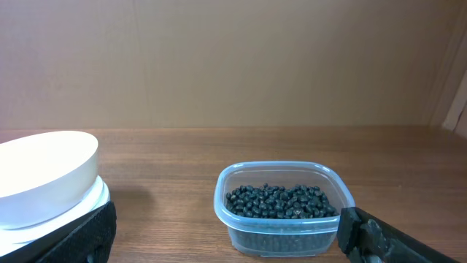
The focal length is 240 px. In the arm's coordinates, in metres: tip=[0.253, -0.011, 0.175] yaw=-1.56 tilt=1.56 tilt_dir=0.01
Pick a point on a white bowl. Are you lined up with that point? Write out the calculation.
White bowl: at (40, 174)
Going straight down, the gripper lands: below the image
Gap right in the image ~ -0.308 m
Gap up in the image ~ 0.234 m
Image right, in the arm's axes = (cos(yaw), sin(yaw)) = (cos(-1.56), sin(-1.56)) = (0.011, -1.000)
Image up, in the arm's axes = (-sin(yaw), cos(yaw)) = (1.000, 0.011)
Move = gap right * image right + gap up * image up = -0.308 * (0.011, -1.000) + 0.234 * (1.000, 0.011) = (0.231, 0.311) m
Goal = tip + move = (0.253, -0.011) + (0.231, 0.311) = (0.484, 0.300) m
Length of the move = sqrt(0.231**2 + 0.311**2) = 0.387 m
Lined up (within 0.02 m)? 0.387 >= 0.02, so no
